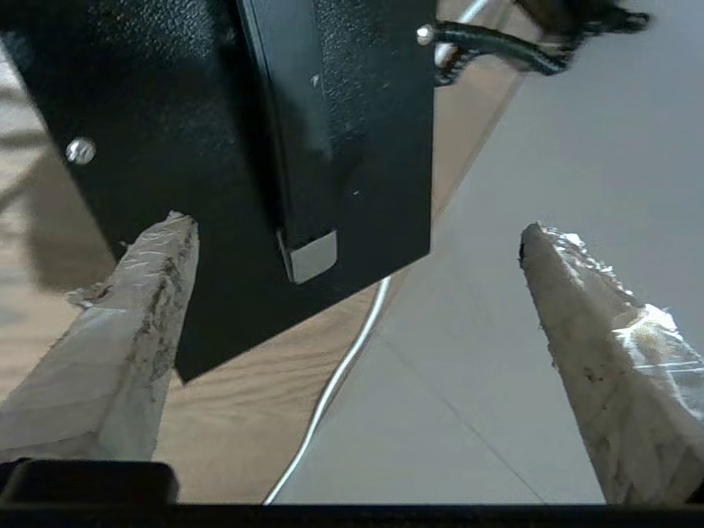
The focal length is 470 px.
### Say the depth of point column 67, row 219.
The distance from the camera to point column 67, row 219 is 31.2 centimeters.

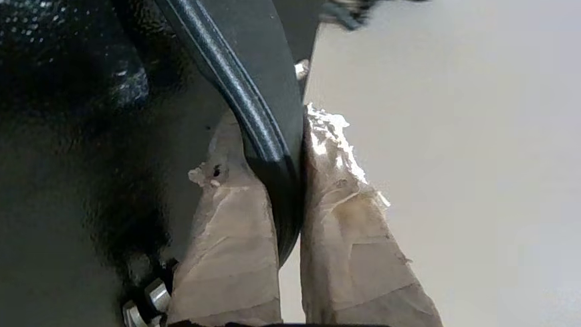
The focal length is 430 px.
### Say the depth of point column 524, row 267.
The distance from the camera to point column 524, row 267 is 39.8 centimeters.

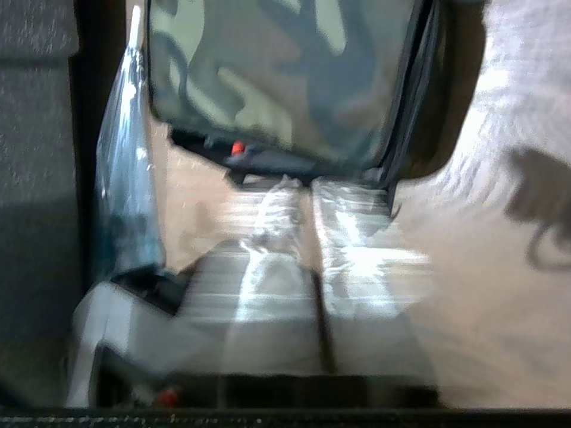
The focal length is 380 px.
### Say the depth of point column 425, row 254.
The distance from the camera to point column 425, row 254 is 53.9 centimeters.

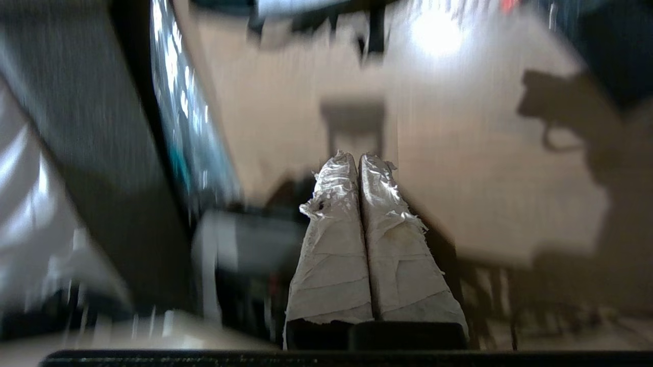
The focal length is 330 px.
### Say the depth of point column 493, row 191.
The distance from the camera to point column 493, row 191 is 59.8 centimeters.

